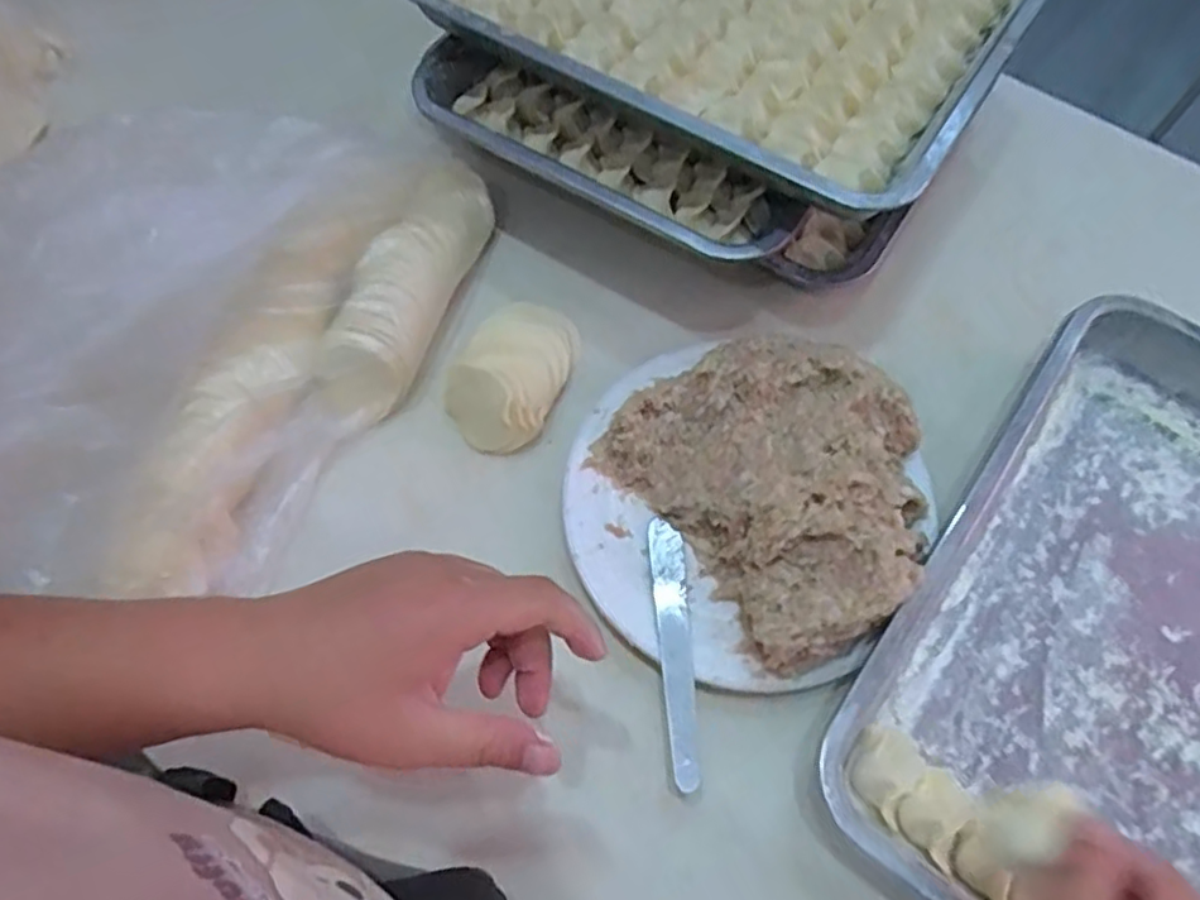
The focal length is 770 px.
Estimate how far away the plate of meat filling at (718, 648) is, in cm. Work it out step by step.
Edges: (565, 469), (875, 639)
Real size: about 21.1 cm
Size in pixels = sqrt((875 - 565)^2 + (639 - 469)^2) = 354 px
Distance from the camera = focal length * real size / size in pixels = 770 * 21.1 / 354 = 45.9 cm
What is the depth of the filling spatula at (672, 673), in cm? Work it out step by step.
Edges: (664, 520), (688, 795)
Real size: about 16.0 cm
Size in pixels = sqrt((688 - 664)^2 + (795 - 520)^2) = 276 px
Distance from the camera = focal length * real size / size in pixels = 770 * 16.0 / 276 = 44.6 cm
